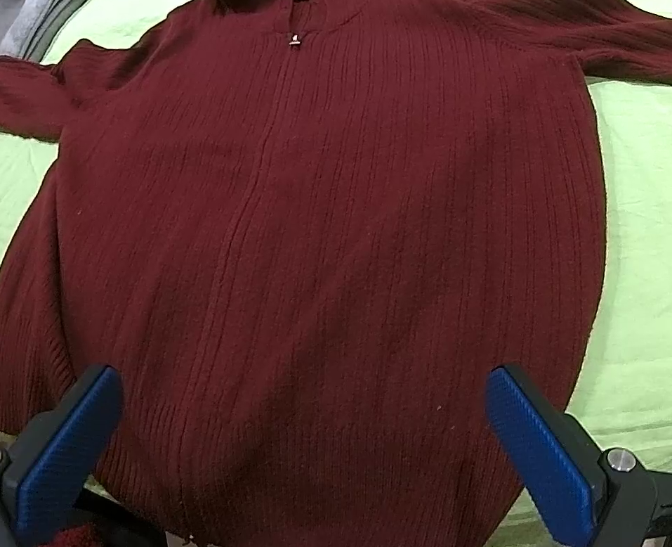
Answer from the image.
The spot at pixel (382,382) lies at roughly 17.2 centimeters from the camera.
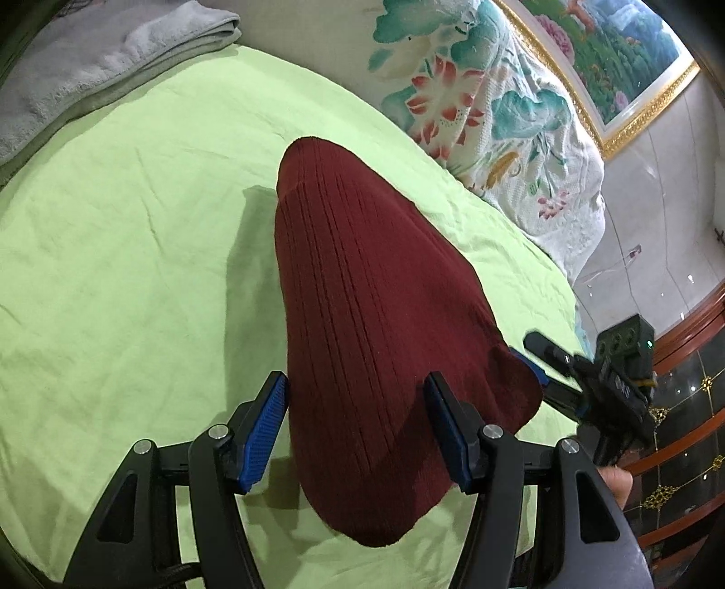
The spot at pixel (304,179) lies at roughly 16.9 centimeters from the camera.
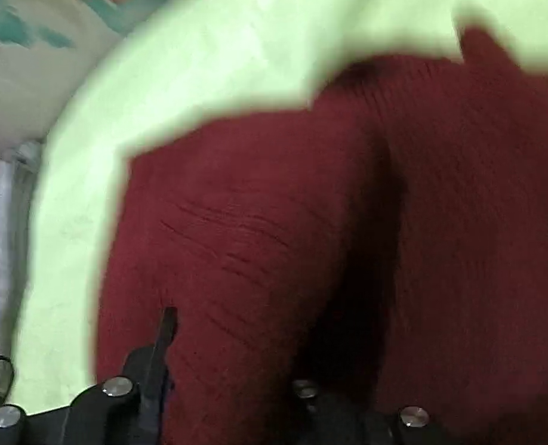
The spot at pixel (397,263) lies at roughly 11.8 centimeters from the camera.
